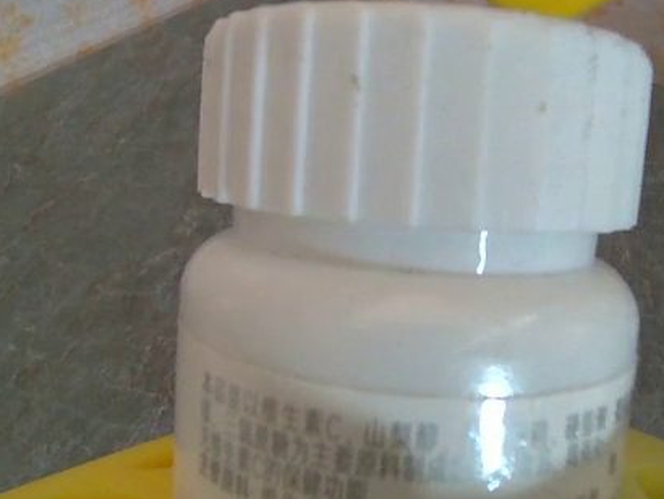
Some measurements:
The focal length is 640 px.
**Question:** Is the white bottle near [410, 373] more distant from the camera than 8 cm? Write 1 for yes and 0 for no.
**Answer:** 0

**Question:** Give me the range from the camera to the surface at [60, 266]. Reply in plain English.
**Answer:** 34.6 cm from the camera.

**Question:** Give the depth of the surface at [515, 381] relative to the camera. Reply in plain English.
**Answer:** I'd estimate 5.3 cm.

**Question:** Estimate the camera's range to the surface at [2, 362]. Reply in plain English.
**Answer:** Roughly 30.0 cm.

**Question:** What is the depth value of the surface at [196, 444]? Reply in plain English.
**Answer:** Roughly 6.3 cm.

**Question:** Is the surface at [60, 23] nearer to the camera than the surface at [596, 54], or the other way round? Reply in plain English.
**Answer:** Pretty sure it's the surface at [596, 54].

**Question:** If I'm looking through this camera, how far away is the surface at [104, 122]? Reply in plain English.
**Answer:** The surface at [104, 122] sits about 45.2 cm away.

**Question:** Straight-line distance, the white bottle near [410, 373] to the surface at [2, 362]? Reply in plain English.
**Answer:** Just about 29.4 cm.

